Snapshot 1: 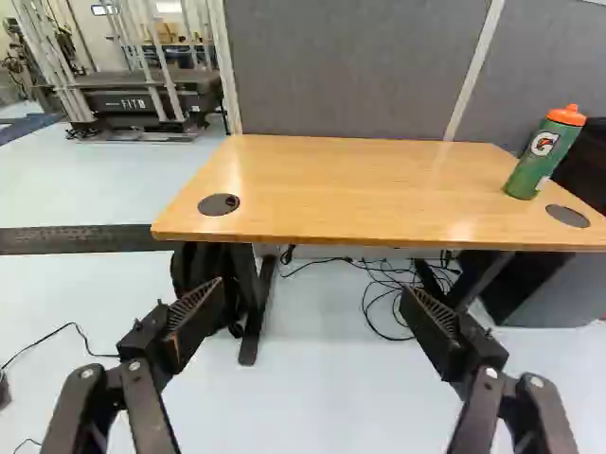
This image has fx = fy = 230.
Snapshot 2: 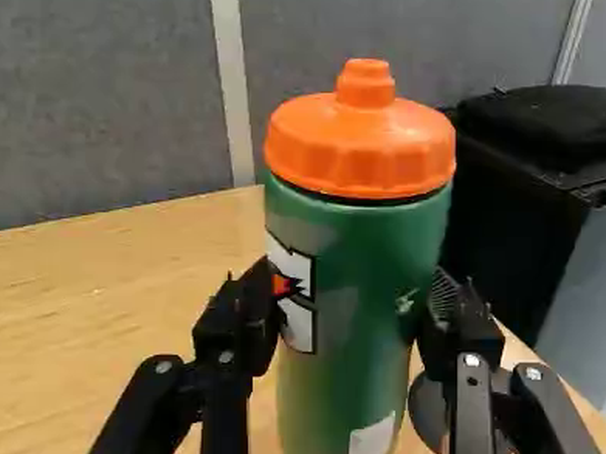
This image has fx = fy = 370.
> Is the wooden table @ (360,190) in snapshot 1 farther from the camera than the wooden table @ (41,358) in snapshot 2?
yes
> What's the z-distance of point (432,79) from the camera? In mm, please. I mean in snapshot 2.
749 mm
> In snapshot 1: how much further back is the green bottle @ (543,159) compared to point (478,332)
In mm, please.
379 mm
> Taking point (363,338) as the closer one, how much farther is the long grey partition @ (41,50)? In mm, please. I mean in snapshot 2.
369 mm
